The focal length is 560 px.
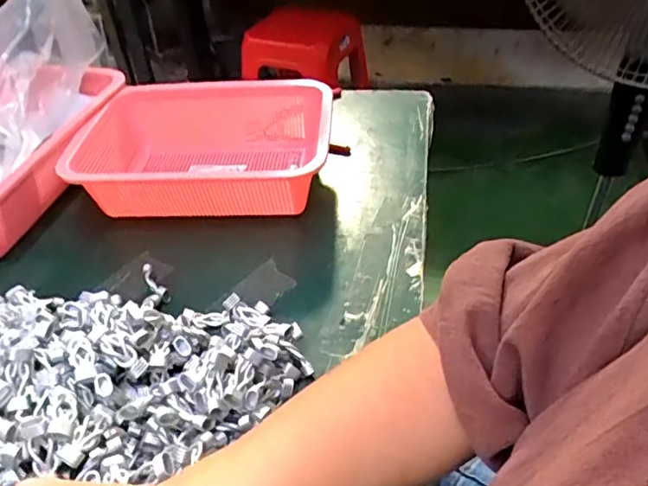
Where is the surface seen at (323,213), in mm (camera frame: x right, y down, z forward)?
(-1, -32, 590)

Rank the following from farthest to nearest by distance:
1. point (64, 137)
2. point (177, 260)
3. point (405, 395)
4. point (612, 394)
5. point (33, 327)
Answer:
1. point (64, 137)
2. point (177, 260)
3. point (33, 327)
4. point (405, 395)
5. point (612, 394)

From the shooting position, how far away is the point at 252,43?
1.568 metres

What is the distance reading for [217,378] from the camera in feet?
1.272

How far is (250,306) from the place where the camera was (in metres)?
0.484

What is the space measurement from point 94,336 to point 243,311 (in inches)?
4.88

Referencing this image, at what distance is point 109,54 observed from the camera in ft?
6.028

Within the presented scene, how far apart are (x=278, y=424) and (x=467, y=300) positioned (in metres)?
0.124

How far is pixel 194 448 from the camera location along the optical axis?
0.351 metres

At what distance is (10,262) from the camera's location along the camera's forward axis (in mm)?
548

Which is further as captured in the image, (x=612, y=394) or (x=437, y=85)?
(x=437, y=85)

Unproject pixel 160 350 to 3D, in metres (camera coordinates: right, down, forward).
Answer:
(-0.122, 0.080, 0.415)

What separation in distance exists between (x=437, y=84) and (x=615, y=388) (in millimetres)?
2359

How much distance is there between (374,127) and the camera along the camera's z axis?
69.3cm

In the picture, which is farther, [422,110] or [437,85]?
[437,85]

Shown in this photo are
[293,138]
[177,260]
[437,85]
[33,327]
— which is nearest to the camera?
[33,327]

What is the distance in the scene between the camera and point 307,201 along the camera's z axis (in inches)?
22.59

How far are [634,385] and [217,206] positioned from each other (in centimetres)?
42.9

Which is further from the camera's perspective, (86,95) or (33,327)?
(86,95)

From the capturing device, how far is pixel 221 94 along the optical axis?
0.661m

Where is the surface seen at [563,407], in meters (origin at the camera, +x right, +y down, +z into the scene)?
(0.105, 0.072, 0.243)

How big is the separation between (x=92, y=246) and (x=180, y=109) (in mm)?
198
